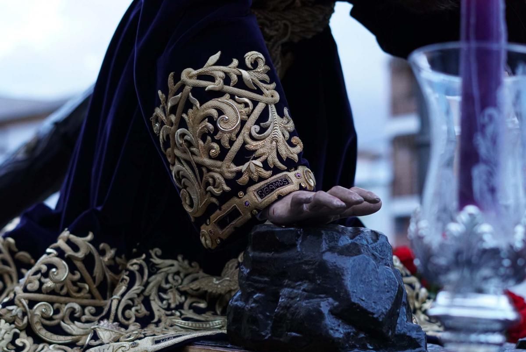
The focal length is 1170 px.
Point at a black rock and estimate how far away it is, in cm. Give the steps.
Location: (320, 292)
Endpoints: (239, 284), (407, 302)
Apparent size = √((407 − 239)² + (302 − 284)²) = 169 px
Real size ≈ 22.4 cm
Distance = focal length × real size ÷ apparent size = 1170 × 22.4 ÷ 169 = 155.1 cm
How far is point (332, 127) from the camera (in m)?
2.15
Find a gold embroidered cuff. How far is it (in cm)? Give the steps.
Location: (252, 204)
Endpoints: (200, 236), (309, 169)
Apparent size = √((309 − 200)² + (236 − 169)²) = 128 px
Real size ≈ 18.0 cm
Distance = focal length × real size ÷ apparent size = 1170 × 18.0 ÷ 128 = 164.5 cm
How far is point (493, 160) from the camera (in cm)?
119.9
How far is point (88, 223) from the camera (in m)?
1.93
